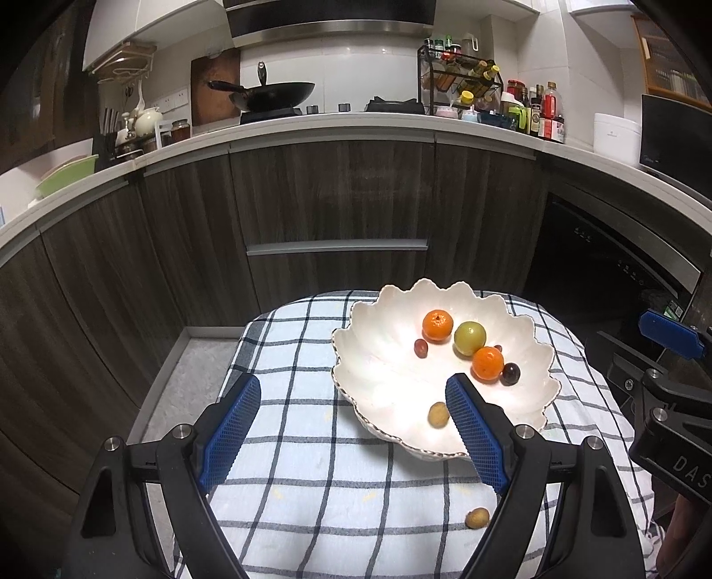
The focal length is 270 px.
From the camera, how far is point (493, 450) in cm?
6.6

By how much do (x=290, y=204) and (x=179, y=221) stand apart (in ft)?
1.32

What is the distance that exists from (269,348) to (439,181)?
2.142 ft

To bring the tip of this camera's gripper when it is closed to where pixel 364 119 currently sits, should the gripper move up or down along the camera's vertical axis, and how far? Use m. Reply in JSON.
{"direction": "up", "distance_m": 0.516}

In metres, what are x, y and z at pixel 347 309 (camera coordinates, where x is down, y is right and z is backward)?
(0.011, -0.009, -0.470)

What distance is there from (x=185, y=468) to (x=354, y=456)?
24.6 centimetres

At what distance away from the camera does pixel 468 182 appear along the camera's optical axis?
2.343ft

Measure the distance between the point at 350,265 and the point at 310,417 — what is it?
2.088 feet

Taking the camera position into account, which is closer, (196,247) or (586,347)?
(586,347)

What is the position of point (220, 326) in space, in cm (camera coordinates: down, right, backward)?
(9.4, -54.8, -104.1)

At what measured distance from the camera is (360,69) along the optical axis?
2.939 ft

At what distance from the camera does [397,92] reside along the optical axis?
967 millimetres

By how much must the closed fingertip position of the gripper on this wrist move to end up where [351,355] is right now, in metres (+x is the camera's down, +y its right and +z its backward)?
(0.030, -0.002, -0.204)

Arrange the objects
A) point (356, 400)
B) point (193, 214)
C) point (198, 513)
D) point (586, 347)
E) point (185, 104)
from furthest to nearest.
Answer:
point (185, 104) → point (193, 214) → point (586, 347) → point (356, 400) → point (198, 513)

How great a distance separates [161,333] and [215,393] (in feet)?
1.03

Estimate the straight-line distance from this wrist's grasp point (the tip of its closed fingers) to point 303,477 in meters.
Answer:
0.19

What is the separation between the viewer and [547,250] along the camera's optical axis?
2.351 ft

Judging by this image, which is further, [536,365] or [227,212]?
[227,212]

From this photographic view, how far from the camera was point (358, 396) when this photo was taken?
11.57 inches

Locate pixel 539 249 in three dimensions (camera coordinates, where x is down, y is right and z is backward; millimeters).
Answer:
(-185, 634, -763)

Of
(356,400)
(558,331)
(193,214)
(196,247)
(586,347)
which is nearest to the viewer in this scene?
(356,400)

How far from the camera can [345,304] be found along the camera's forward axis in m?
0.48

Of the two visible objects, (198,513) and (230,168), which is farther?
(230,168)

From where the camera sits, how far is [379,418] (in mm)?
282

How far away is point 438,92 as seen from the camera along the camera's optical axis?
3.008ft

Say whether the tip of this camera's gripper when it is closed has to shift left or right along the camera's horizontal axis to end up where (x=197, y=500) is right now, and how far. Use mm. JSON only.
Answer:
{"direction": "left", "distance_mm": 37}

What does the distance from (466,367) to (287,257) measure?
674 millimetres
